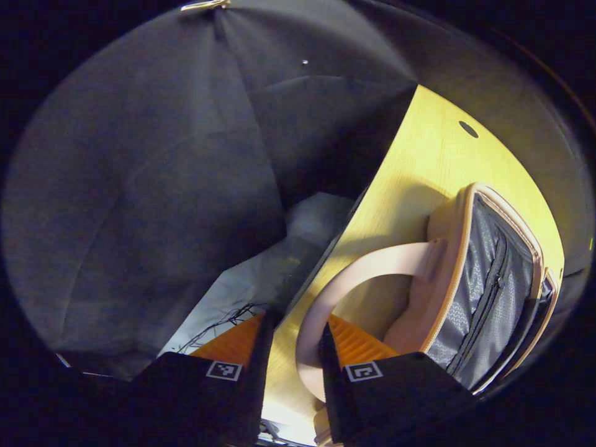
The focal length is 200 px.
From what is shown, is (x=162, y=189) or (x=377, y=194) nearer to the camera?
(x=377, y=194)

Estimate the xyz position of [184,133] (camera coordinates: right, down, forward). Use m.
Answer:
(-0.174, -0.159, 0.242)

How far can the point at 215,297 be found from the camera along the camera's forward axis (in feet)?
2.415

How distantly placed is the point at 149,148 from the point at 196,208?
0.574ft

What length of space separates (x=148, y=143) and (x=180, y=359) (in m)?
0.301

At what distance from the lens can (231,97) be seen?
0.250m

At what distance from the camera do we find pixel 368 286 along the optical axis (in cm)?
15.9

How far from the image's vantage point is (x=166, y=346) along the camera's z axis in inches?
24.40

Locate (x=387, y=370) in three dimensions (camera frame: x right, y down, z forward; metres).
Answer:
(0.040, 0.073, 0.057)

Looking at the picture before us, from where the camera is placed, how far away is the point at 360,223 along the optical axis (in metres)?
0.176

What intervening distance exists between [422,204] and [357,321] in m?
0.155

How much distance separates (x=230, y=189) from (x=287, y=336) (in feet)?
1.098

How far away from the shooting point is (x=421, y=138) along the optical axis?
0.728 feet

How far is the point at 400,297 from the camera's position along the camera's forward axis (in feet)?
0.520

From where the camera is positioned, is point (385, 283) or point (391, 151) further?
point (391, 151)

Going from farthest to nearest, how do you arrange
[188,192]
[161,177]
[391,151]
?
[188,192]
[161,177]
[391,151]

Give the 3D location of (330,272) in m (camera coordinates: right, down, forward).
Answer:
(0.028, 0.047, 0.161)

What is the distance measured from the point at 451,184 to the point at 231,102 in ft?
1.170

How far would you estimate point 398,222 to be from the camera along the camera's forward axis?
0.594 feet

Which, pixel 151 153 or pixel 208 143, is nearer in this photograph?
pixel 151 153

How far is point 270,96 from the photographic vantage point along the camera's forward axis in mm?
291

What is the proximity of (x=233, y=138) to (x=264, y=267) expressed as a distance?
0.634 m

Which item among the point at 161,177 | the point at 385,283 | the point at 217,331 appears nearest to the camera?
the point at 385,283
